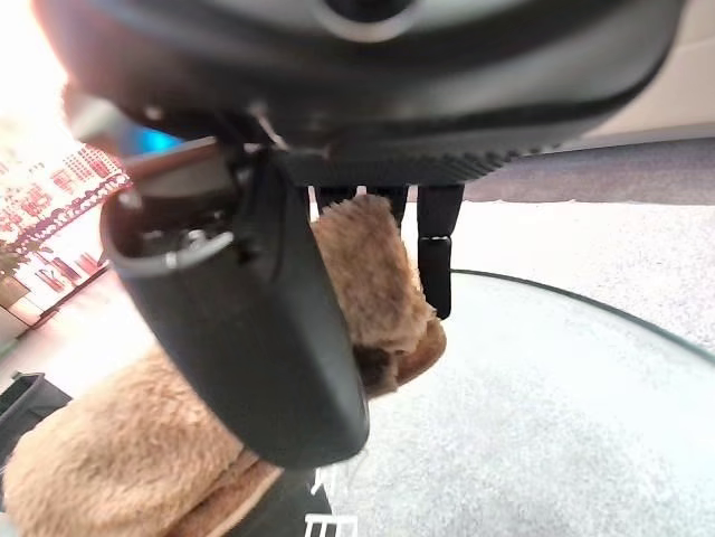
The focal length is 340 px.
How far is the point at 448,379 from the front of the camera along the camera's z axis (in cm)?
53.1

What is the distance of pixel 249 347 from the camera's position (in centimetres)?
6.5

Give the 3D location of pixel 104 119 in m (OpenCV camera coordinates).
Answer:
(-0.037, -0.023, 0.050)

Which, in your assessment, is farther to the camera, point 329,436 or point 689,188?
point 689,188

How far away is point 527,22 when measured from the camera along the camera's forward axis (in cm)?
4.2

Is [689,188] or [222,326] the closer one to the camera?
[222,326]

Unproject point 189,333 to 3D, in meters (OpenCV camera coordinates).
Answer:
(-0.030, 0.010, 0.061)

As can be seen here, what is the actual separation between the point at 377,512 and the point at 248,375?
1.493ft

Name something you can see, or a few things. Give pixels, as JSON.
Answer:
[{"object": "fuzzy fabric", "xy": [369, 291]}]

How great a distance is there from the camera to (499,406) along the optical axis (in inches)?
18.15

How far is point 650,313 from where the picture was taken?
46.6cm

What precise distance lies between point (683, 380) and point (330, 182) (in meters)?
0.506

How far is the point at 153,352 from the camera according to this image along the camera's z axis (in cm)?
11.6

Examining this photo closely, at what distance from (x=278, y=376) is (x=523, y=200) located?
87.3 centimetres

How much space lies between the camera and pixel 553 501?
1.162 feet

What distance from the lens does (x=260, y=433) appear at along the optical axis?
0.082 meters

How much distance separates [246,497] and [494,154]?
0.137m

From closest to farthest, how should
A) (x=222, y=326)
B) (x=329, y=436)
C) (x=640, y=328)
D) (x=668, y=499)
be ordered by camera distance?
(x=222, y=326)
(x=329, y=436)
(x=668, y=499)
(x=640, y=328)
